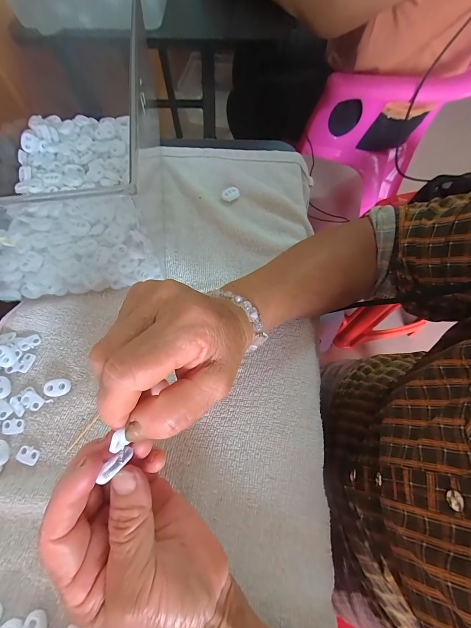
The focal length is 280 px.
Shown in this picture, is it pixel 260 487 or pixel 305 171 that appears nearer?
pixel 260 487

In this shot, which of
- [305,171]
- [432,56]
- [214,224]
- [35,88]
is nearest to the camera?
[214,224]

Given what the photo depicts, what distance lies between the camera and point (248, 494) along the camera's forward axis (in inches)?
8.98

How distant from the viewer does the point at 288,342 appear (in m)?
0.275

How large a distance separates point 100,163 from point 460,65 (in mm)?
868

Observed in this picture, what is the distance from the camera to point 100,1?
54.0cm

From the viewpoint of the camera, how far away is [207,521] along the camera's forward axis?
0.222 meters

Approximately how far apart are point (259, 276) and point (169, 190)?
19.1cm

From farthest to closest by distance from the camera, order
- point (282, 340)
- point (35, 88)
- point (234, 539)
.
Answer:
point (35, 88) > point (282, 340) > point (234, 539)

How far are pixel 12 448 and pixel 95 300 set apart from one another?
0.147 meters

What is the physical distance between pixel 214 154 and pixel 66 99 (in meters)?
0.397

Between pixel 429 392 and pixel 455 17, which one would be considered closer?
pixel 429 392

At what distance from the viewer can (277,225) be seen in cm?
32.7

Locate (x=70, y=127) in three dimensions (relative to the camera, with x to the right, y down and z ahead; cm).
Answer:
(-21.8, -24.6, 36.7)

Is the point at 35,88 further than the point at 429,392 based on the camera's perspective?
Yes

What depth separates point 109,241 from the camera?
298 millimetres

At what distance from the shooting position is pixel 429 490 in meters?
0.206

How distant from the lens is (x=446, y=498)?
0.194 metres

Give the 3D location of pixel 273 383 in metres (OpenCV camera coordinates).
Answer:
(0.035, 0.065, 0.260)

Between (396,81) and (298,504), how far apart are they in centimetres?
85.7

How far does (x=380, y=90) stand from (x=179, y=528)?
890 mm

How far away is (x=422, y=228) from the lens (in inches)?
9.46

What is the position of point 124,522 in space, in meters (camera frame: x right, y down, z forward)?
(-0.058, 0.108, 0.145)
